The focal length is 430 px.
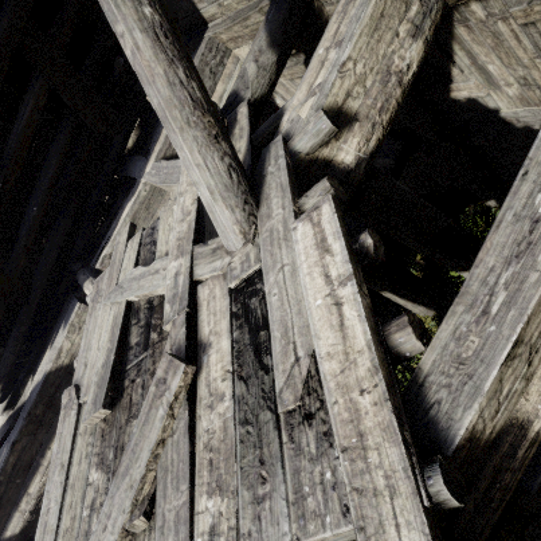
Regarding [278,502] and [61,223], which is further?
[61,223]

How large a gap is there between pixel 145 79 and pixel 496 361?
3.32 meters

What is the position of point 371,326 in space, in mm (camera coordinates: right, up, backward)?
(548, -310, -2242)

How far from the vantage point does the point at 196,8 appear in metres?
7.19

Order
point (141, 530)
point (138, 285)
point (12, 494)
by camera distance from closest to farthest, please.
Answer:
point (141, 530) → point (138, 285) → point (12, 494)

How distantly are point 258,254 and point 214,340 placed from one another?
29.7 inches

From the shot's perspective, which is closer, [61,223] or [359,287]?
[359,287]

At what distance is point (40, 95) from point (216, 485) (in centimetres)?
562

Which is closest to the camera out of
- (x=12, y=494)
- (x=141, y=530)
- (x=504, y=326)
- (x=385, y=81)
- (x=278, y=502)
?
(x=504, y=326)

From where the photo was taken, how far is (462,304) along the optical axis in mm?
2122

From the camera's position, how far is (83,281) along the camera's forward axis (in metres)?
7.30

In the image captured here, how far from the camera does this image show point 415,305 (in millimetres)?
7522

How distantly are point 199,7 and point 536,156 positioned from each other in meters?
6.38

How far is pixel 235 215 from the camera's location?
3.64 metres

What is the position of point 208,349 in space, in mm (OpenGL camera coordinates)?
(-459, -629, -3375)

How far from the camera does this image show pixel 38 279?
305 inches

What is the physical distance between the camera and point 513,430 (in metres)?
2.04

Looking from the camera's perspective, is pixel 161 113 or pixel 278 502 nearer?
pixel 278 502

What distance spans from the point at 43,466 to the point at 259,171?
6.37m

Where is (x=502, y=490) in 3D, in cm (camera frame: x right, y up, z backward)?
(124, -118, -203)

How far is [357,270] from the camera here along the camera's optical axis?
2536 millimetres

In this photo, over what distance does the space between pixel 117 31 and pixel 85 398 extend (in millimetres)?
3395

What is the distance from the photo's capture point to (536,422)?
2.05 meters
